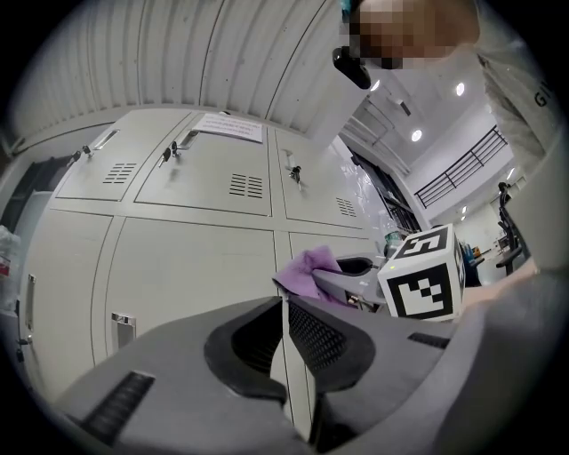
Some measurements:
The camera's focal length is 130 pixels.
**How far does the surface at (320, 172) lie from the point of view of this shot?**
42.5 centimetres.

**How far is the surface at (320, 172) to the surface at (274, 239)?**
30.9 centimetres.

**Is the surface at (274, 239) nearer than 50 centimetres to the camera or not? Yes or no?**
Yes.

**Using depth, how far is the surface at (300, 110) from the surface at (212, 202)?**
160.5 centimetres.

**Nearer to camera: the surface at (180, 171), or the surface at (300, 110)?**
The surface at (180, 171).

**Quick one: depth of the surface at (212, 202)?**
22.6 centimetres.

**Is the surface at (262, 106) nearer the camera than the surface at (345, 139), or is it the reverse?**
The surface at (262, 106).

